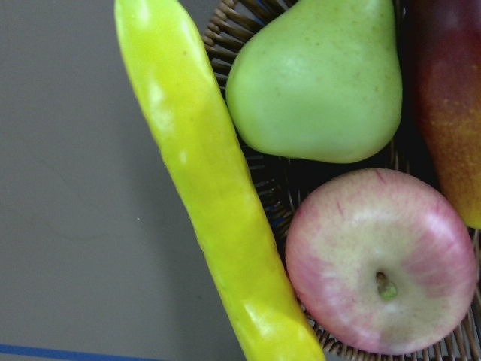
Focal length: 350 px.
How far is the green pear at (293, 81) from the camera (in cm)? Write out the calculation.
True size ≈ 7.0 cm
Edge pixels: (227, 81), (401, 81)
Apparent size = 401 - 227 = 174 px
Distance = focal length × true size / apparent size = 350 × 7.0 / 174 = 14.1 cm
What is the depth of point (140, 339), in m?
0.283
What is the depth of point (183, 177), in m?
0.152
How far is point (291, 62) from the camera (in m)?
0.132
